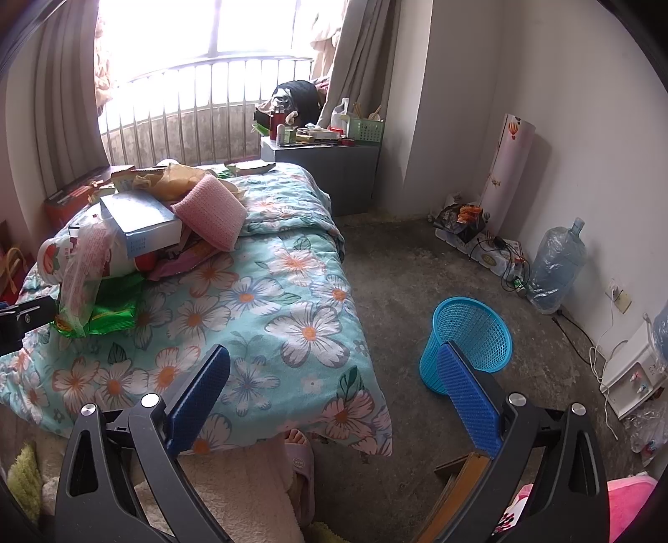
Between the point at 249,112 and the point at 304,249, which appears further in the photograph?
the point at 249,112

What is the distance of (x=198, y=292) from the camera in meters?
0.260

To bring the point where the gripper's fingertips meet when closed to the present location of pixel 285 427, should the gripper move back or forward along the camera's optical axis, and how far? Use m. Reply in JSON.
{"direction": "forward", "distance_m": 0.052}

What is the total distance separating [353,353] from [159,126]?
2.571 metres

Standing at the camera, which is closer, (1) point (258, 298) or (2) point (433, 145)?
(1) point (258, 298)

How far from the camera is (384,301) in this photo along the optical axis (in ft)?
3.180

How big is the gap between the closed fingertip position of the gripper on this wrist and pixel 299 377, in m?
0.090

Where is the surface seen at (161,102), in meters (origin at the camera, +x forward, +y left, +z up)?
(1.509, 1.514, 1.547)

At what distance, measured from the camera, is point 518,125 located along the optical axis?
870 millimetres

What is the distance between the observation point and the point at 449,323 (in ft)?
2.405

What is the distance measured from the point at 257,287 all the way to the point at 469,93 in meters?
1.581

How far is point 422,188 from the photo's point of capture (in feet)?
4.589

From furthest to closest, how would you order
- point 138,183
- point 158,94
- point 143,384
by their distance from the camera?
point 158,94 > point 138,183 > point 143,384

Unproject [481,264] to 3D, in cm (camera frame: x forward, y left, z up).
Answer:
(120.9, -80.5, 6.3)

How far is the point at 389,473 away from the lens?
50.5 cm

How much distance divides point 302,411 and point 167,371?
0.124 meters

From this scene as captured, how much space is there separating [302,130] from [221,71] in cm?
135.2

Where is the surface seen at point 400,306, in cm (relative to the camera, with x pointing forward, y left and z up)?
(95.8, -26.4, -11.7)

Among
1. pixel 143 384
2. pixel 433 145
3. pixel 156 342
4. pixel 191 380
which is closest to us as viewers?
pixel 191 380

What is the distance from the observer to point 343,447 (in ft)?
1.844

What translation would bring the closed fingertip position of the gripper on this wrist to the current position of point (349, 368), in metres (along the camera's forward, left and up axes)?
(0.083, -0.014, -0.043)

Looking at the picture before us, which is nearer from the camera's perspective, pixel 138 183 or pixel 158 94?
pixel 138 183

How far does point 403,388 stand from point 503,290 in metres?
0.794

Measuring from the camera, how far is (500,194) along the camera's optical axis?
1.134m

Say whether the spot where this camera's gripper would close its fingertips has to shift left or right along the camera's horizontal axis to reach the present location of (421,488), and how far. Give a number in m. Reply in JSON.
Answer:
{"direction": "right", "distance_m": 0.232}

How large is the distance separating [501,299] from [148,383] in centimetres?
129.8

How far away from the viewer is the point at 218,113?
6.032 feet
